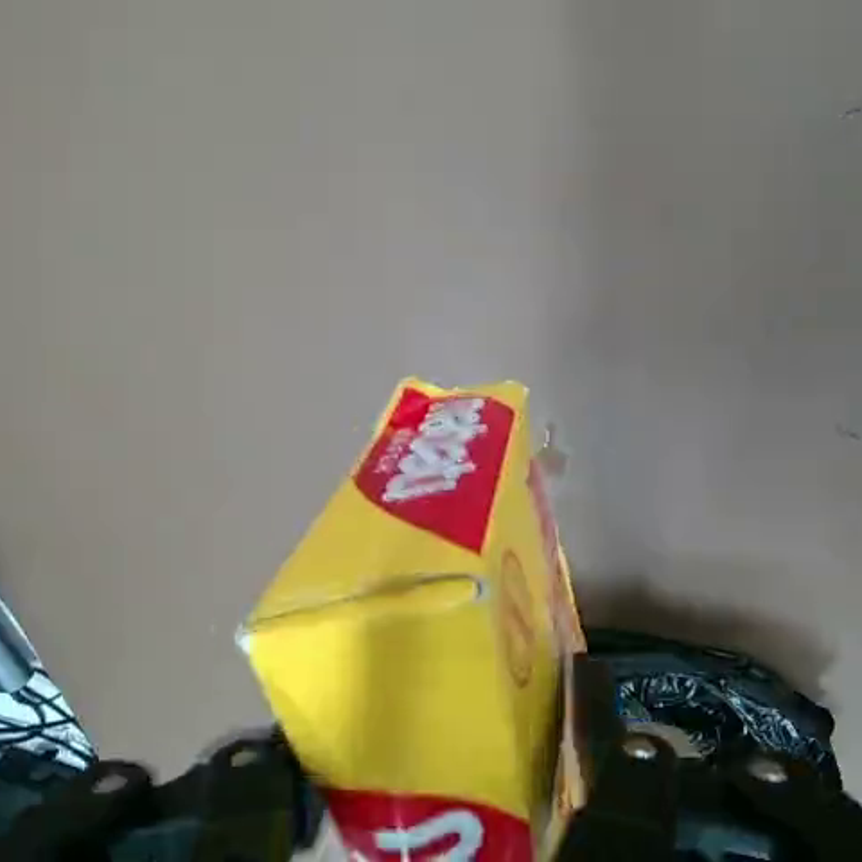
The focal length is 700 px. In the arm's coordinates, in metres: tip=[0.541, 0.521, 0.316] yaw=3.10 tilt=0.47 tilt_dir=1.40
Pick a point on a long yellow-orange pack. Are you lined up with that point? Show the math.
Long yellow-orange pack: pixel (412, 638)
Where the gripper would land: (522, 241)
Error right in the picture ≈ -0.002 m
Error up in the picture ≈ 0.053 m (measured parallel to the ground, though from here the point appears below the landing spot)
Picture right, in the arm's axes = (cos(yaw), sin(yaw)) = (cos(3.10), sin(3.10)) = (-0.999, 0.042)
Picture up, in the arm's axes = (-sin(yaw), cos(yaw)) = (-0.042, -0.999)
Move = error right × picture right + error up × picture up = -0.002 × (-0.999, 0.042) + 0.053 × (-0.042, -0.999) = (0.000, -0.053) m
New position = tip + move = (0.541, 0.521) + (0.000, -0.053) = (0.541, 0.468) m
Distance to move = √(0.000² + (-0.053)²) = 0.053 m
Lined up (within 0.02 m)? 0.053 ≥ 0.02, so no
